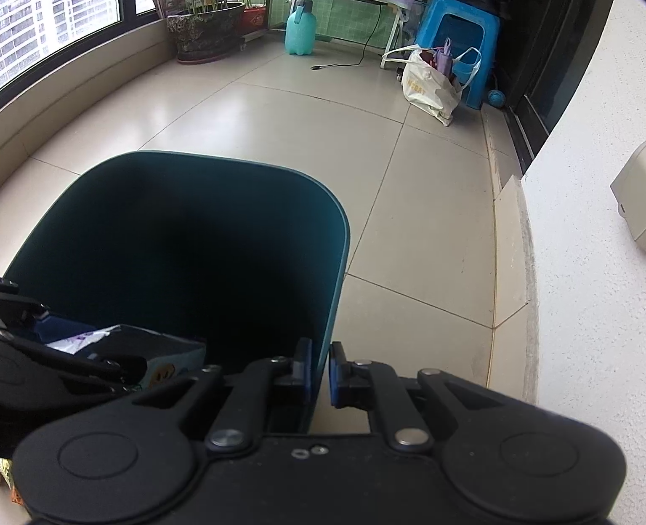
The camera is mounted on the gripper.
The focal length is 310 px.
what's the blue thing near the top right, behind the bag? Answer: a blue plastic stool
Less than 0.6 m from the camera: is that where the blue stool located at [458, 33] is? (Y/N) Answer: N
Check which of the white bag located at [428, 87] and the teal spray bottle located at [301, 27] is farther from the camera. Answer: The teal spray bottle is the more distant one.
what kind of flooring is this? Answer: glossy beige tiles
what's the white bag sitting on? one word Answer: Floor
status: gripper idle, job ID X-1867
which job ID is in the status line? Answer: The job ID is X-1867.
